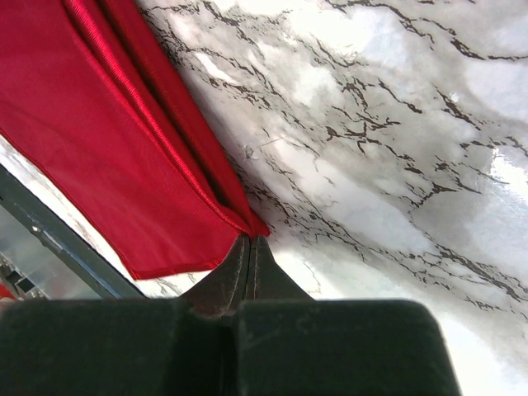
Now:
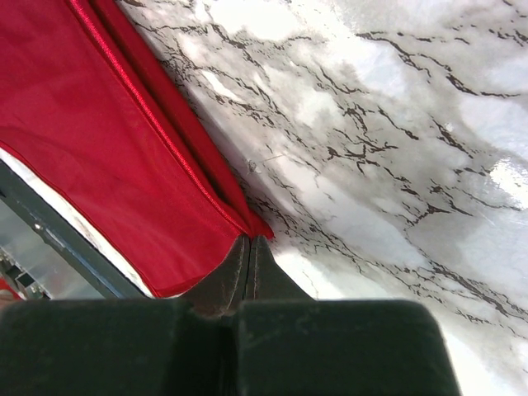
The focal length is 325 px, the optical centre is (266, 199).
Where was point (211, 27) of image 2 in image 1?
[203, 5]
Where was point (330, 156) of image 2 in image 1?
[329, 136]
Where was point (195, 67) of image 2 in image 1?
[188, 49]
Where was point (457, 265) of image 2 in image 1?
[465, 248]
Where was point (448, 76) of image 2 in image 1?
[452, 40]
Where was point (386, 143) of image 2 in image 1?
[388, 119]
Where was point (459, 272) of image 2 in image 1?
[468, 256]
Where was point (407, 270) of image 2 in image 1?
[412, 256]
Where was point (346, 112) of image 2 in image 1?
[345, 88]
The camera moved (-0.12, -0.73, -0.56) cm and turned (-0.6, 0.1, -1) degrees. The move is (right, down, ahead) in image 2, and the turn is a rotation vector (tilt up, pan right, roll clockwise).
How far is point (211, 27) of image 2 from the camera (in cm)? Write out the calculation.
Match in image 1: (203, 5)
Lens distortion: small
Without the rotation = (203, 5) rotated by (0.6, -0.1, 1) degrees = (205, -1)
Disparity in y = -1 - 27 = -28 px
Pixels from centre = -1 - 199 = -200 px
Depth = (focal length · move down - pixels from centre · move ahead) / disparity = (325 · (-0.73) - (-200) · (-0.56)) / (-28) = (-237.25 - 112) / (-28) = -349.25 / (-28) = 12.5 cm
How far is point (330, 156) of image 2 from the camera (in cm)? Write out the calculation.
Match in image 1: (329, 136)
Lens distortion: small
Without the rotation = (329, 136) rotated by (0.6, -0.1, 1) degrees = (330, 134)
Disparity in y = 134 - 156 = -22 px
Pixels from centre = 134 - 199 = -65 px
Depth = (focal length · move down - pixels from centre · move ahead) / disparity = (325 · (-0.73) - (-65) · (-0.56)) / (-22) = (-237.25 - 36.4) / (-22) = -273.65 / (-22) = 12.4 cm
